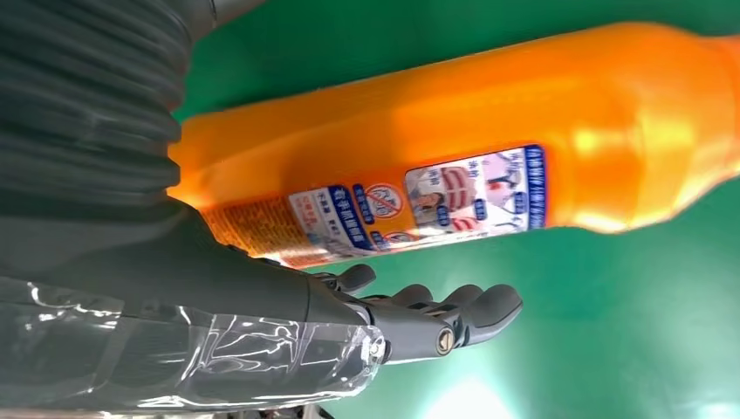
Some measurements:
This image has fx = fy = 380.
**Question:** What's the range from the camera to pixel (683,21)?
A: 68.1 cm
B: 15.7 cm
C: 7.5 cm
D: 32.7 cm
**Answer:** B

